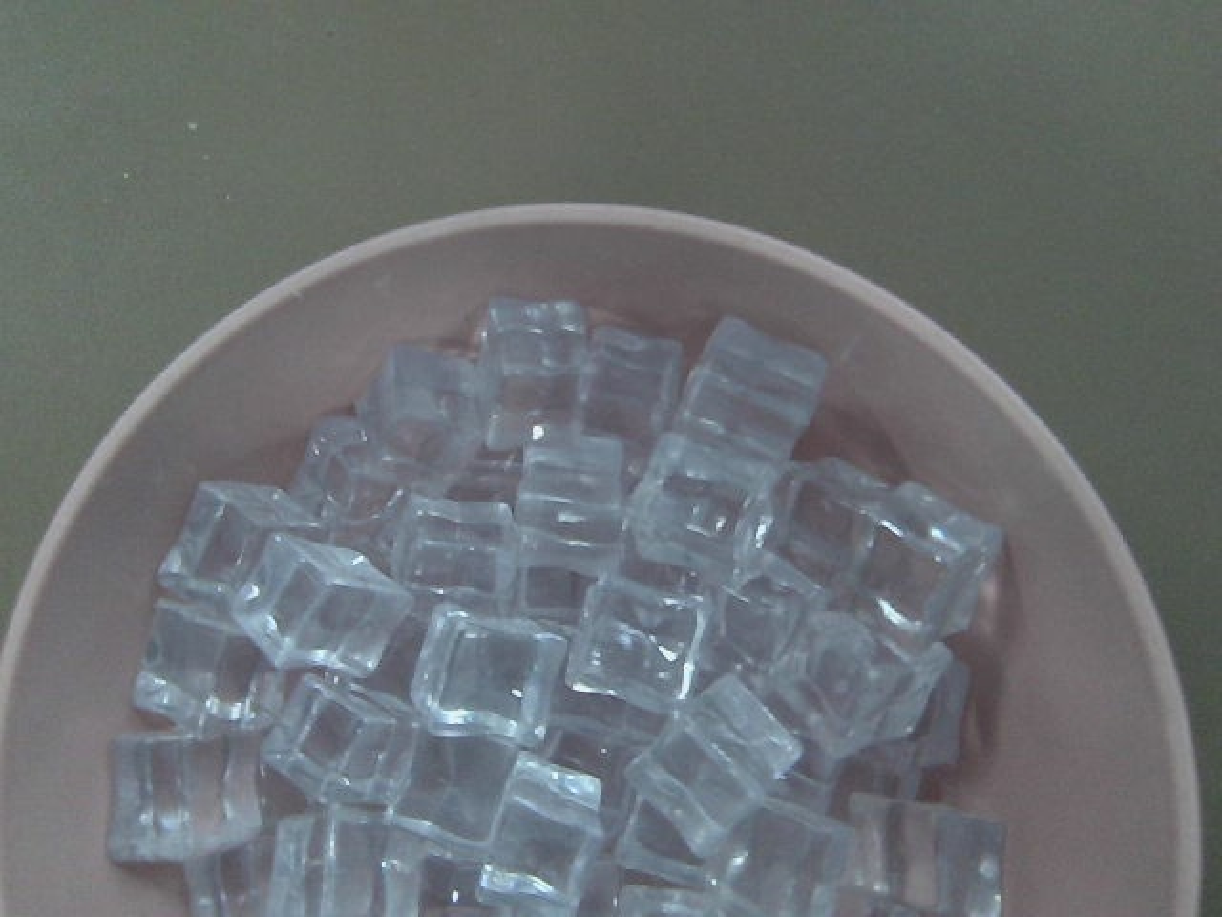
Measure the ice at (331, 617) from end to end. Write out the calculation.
Physical size: about 3.0 cm
Edges: (251, 572), (384, 647)
Size in pixels = sqrt((384 - 251)^2 + (647 - 572)^2) = 153 px
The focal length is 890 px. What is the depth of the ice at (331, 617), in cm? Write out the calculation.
Distance from the camera = focal length * physical size / size in pixels = 890 * 3.0 / 153 = 17.5 cm
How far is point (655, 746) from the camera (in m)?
0.18
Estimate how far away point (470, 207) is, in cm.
25.6
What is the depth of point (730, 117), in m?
0.25
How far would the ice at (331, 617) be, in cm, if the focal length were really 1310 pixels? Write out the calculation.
Distance from the camera = focal length * physical size / size in pixels = 1310 * 3.0 / 153 = 25.7 cm
